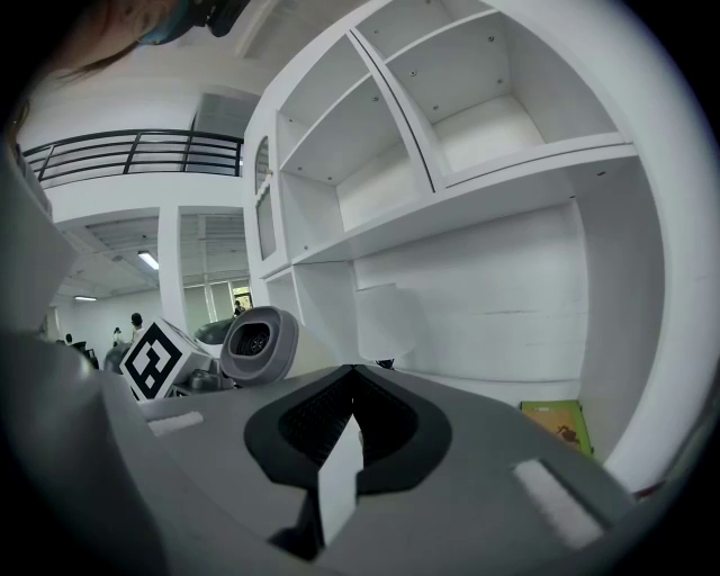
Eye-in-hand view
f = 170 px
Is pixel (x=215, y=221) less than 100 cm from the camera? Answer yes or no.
No

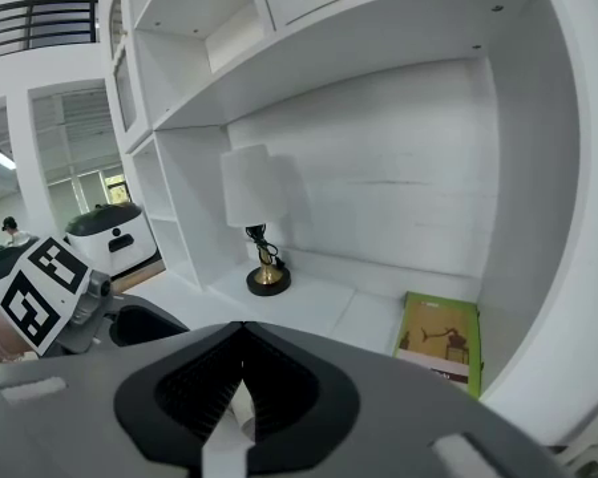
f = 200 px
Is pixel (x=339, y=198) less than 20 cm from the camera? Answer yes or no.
No

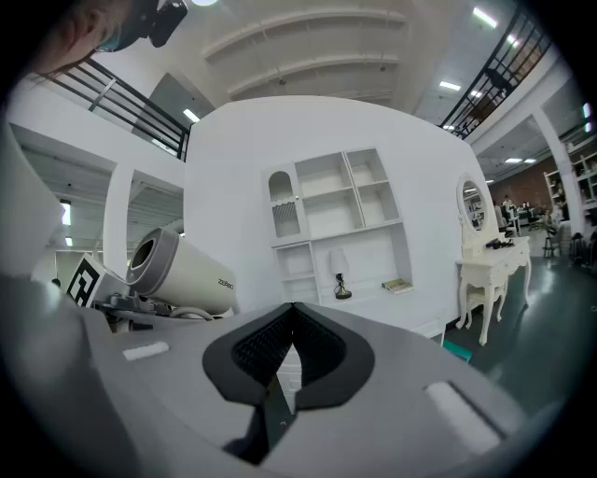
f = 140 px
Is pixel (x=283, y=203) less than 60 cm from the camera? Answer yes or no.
No

